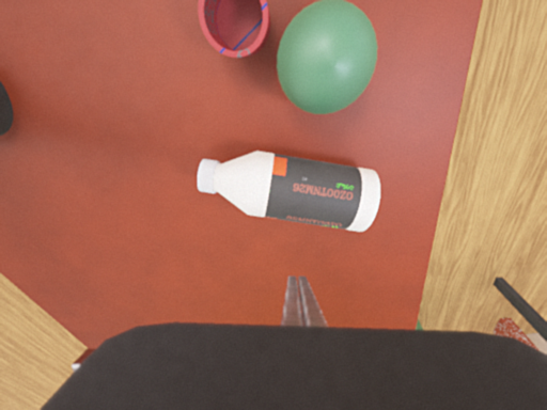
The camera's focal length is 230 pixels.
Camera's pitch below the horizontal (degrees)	58
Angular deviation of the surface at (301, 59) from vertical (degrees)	56
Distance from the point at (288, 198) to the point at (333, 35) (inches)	4.3
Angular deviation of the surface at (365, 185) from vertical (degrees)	36
